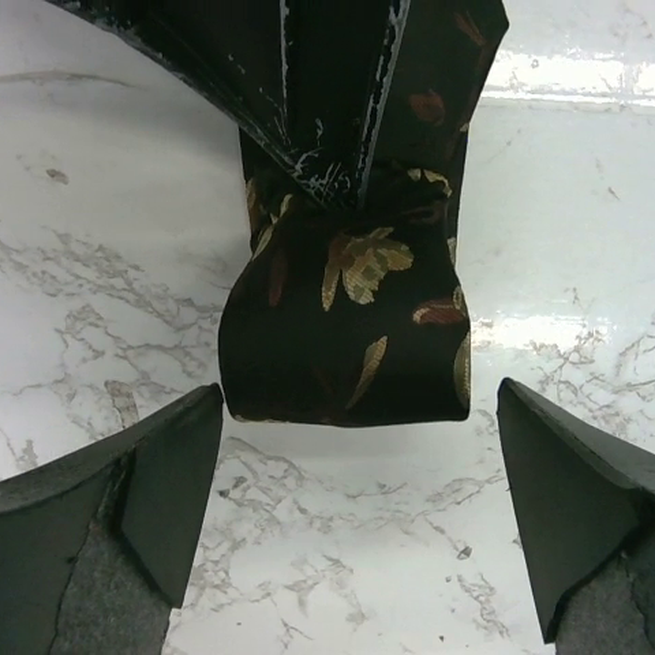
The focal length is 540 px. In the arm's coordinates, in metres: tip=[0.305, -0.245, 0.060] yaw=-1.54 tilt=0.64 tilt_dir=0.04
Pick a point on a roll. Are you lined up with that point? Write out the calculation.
Roll: pixel (344, 329)
Where the gripper would land if it went straight down: (358, 396)
Gap right in the picture ≈ -0.002 m
Gap up in the picture ≈ 0.023 m
Picture right, in the arm's axes = (cos(yaw), sin(yaw)) = (cos(-1.54), sin(-1.54)) = (0.031, -1.000)
Picture up, in the arm's axes = (-sin(yaw), cos(yaw)) = (1.000, 0.031)
Move = gap right × picture right + gap up × picture up = -0.002 × (0.031, -1.000) + 0.023 × (1.000, 0.031) = (0.023, 0.003) m
New position = tip + move = (0.305, -0.245) + (0.023, 0.003) = (0.328, -0.242) m
Distance to move = √(0.023² + 0.003²) = 0.023 m
Lined up (within 0.02 m)? 0.023 ≥ 0.02, so no
